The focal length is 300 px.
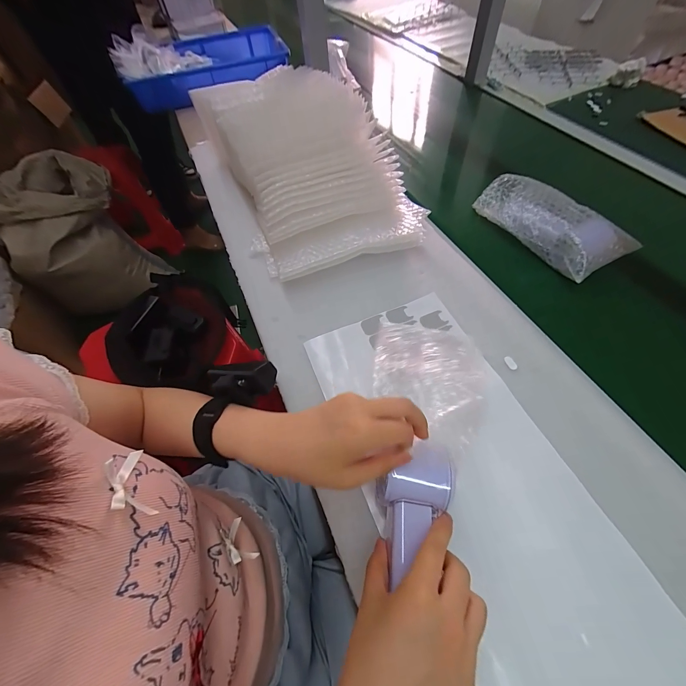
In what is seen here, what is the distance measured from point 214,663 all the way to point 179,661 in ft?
0.305

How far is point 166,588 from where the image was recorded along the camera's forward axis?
7.19 inches

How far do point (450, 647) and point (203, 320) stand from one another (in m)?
0.631

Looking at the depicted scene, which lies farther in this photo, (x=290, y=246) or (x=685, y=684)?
(x=290, y=246)

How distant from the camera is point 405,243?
0.438 m

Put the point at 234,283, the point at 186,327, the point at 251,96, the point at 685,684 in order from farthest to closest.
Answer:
the point at 234,283, the point at 186,327, the point at 251,96, the point at 685,684

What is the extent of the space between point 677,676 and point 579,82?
105.2cm

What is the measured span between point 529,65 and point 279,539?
118.9cm

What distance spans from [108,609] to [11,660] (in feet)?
0.134

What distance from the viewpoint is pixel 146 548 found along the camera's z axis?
0.185m

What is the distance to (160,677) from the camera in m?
0.160

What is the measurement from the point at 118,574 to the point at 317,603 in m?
0.341

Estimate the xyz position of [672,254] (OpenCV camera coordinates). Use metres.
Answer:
(0.589, -0.157, 0.542)

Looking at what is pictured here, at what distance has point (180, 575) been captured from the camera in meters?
0.194

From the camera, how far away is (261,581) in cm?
30.8

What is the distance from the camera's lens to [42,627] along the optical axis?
133 mm

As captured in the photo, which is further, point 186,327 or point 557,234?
point 186,327

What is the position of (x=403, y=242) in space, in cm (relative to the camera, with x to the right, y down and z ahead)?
(8.7, -14.5, 43.7)

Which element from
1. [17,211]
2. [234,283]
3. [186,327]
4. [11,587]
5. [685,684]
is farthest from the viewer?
[234,283]

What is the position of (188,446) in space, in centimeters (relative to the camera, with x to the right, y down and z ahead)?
(-15.6, 10.5, 30.7)

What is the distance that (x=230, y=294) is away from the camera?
1697 millimetres

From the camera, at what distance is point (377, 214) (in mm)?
454

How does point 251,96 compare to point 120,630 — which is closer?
point 120,630
